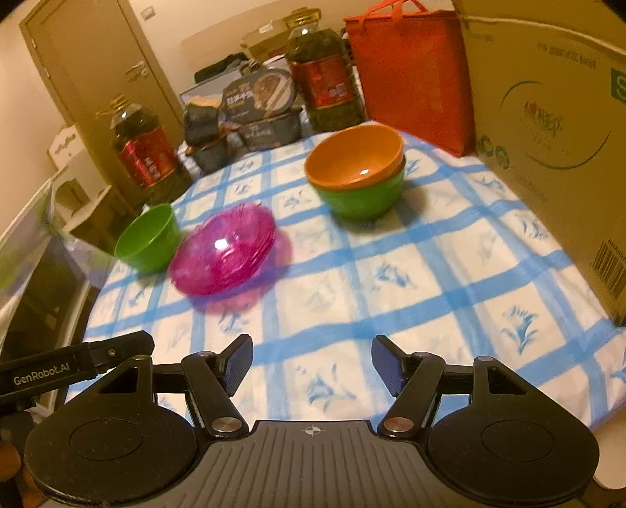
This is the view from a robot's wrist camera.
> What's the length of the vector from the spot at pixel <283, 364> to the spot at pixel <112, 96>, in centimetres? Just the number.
221.0
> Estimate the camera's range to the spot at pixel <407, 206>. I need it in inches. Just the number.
16.7
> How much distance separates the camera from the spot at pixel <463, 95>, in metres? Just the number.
0.389
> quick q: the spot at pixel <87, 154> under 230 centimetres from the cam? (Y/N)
Y
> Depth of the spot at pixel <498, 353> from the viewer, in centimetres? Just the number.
24.4
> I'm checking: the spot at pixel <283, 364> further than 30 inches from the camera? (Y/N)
N
